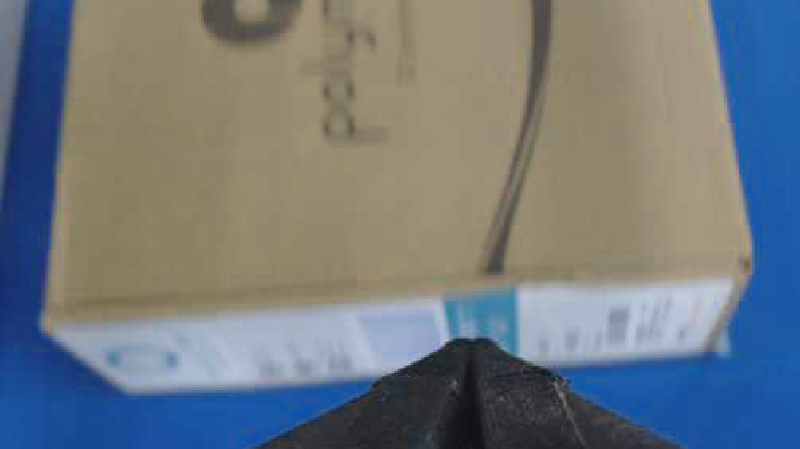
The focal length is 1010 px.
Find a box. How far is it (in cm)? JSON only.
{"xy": [400, 121], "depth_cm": 29.6}
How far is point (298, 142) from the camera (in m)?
0.29
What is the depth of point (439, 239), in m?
0.29
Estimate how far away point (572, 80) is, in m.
0.30
